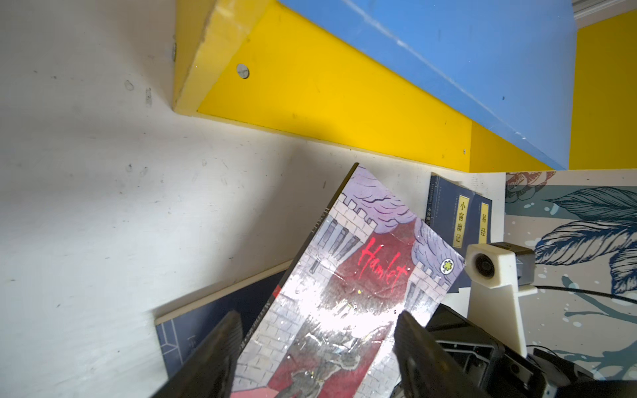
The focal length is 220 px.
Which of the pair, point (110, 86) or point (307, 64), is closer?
point (110, 86)

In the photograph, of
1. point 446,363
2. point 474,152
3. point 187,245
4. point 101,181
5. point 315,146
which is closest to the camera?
point 446,363

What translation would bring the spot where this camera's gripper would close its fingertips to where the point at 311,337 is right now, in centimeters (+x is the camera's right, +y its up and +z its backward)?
(-0.4, -4.1, -6.0)

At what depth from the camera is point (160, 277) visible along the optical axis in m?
0.154

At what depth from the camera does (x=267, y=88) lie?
7.21 inches

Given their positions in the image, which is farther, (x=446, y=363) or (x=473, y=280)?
(x=473, y=280)

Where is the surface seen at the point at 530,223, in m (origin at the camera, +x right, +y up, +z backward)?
(0.620, -0.079, -0.649)

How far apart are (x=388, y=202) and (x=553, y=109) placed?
243mm

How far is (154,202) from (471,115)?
20.6 cm

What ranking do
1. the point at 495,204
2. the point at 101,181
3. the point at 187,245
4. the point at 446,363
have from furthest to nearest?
the point at 495,204 → the point at 187,245 → the point at 101,181 → the point at 446,363

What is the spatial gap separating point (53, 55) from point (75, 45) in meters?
0.012

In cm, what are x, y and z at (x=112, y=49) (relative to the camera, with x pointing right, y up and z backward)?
(-12.4, 8.2, -13.5)

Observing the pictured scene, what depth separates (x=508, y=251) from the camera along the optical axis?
0.193m

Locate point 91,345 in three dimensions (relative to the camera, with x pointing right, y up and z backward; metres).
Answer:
(-0.136, -0.085, -0.134)

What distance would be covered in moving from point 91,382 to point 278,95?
8.59 inches

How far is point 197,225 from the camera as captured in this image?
0.167 metres

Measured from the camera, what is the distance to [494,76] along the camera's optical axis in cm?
12.5

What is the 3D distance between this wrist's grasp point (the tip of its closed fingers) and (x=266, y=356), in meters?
0.075

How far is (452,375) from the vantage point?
2.44 inches

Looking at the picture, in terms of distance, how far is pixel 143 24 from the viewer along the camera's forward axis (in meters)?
0.143

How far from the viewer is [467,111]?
0.125m

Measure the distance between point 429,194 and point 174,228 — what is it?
360 mm

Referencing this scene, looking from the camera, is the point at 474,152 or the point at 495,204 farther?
the point at 495,204

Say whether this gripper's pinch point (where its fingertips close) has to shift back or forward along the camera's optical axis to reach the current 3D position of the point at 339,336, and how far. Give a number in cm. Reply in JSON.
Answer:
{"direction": "forward", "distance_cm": 6.7}

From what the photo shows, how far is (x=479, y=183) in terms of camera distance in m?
0.514

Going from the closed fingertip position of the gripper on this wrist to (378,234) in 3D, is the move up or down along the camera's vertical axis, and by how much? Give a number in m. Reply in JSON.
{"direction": "up", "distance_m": 0.023}

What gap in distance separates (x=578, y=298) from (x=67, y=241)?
0.960 m
